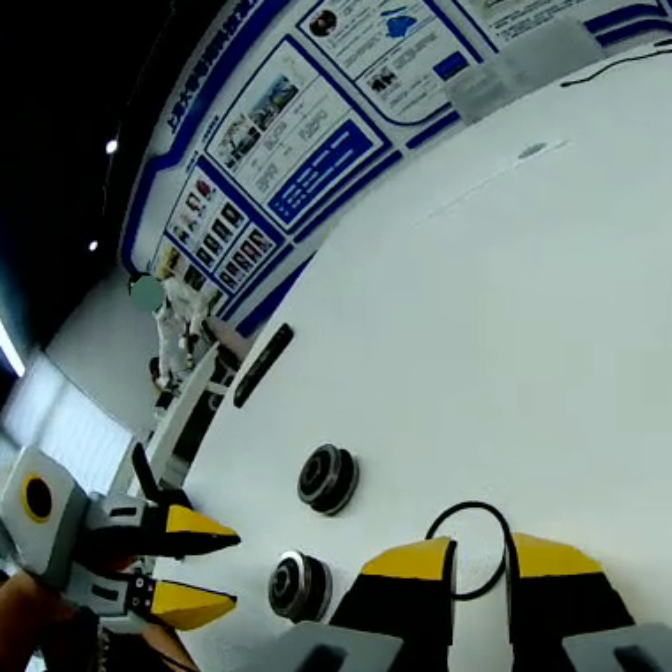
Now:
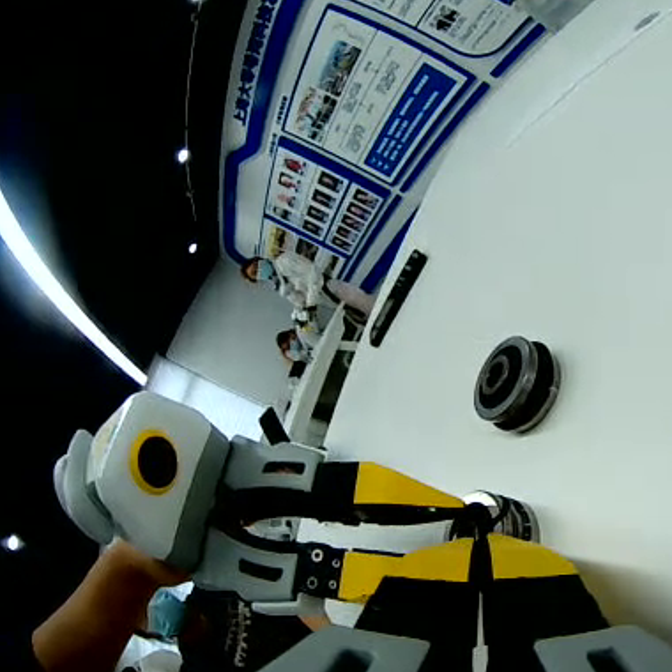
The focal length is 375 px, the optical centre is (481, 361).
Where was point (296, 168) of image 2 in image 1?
[205, 192]
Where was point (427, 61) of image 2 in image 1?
[352, 117]
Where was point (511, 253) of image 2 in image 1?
[351, 361]
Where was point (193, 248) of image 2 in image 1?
[93, 246]
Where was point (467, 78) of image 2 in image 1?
[383, 143]
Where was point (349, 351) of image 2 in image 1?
[215, 393]
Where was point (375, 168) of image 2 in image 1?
[276, 213]
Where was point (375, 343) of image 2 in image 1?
[237, 404]
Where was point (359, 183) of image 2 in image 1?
[258, 223]
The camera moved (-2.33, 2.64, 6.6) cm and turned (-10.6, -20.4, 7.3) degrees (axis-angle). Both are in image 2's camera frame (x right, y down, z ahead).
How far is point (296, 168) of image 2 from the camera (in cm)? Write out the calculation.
Same point in image 1: (205, 192)
Lens distortion: too large to triangulate
Depth ≈ 248.4 cm
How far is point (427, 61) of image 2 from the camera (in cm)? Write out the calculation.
Same point in image 1: (352, 117)
Lens distortion: too large to triangulate
Depth ≈ 166.2 cm
